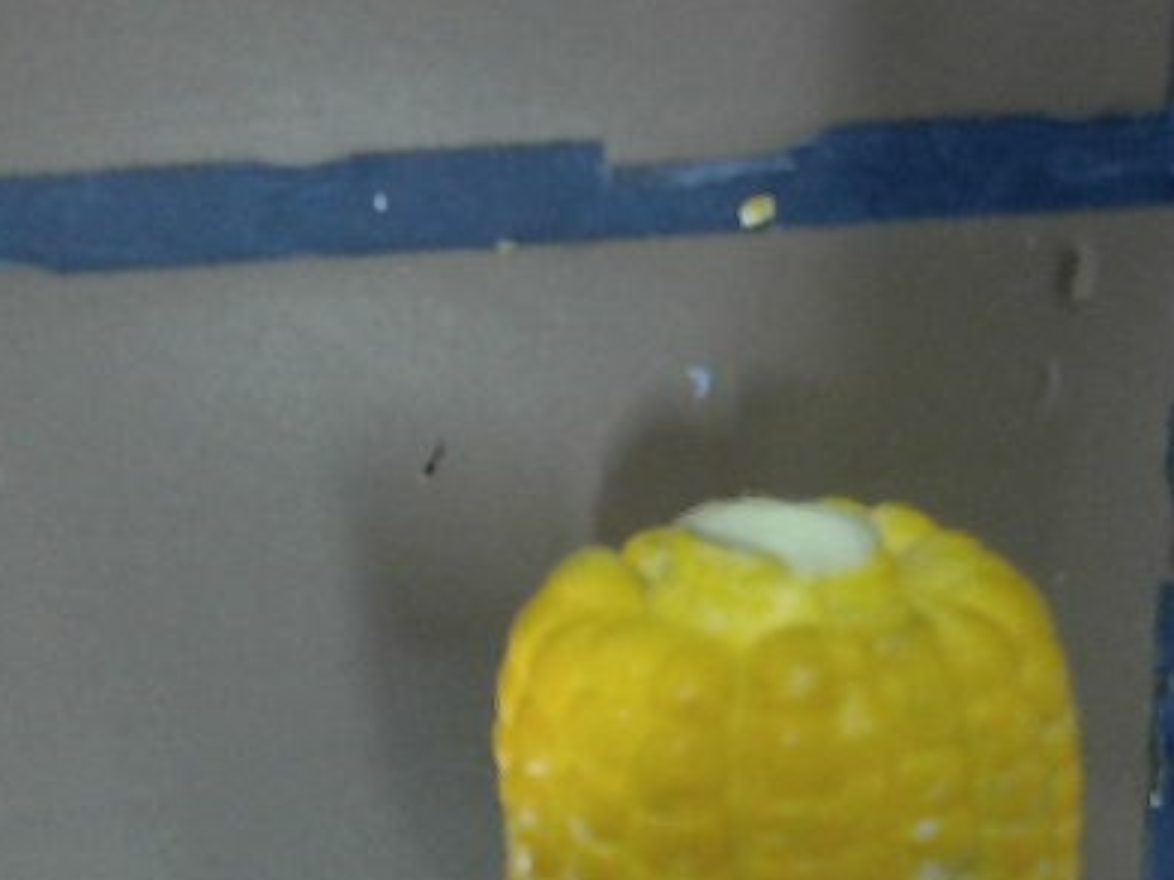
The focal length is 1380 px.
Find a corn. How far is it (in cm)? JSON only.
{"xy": [786, 722], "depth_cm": 11.7}
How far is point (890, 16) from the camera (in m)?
0.162
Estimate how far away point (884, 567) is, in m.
0.129
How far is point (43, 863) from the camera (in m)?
0.192
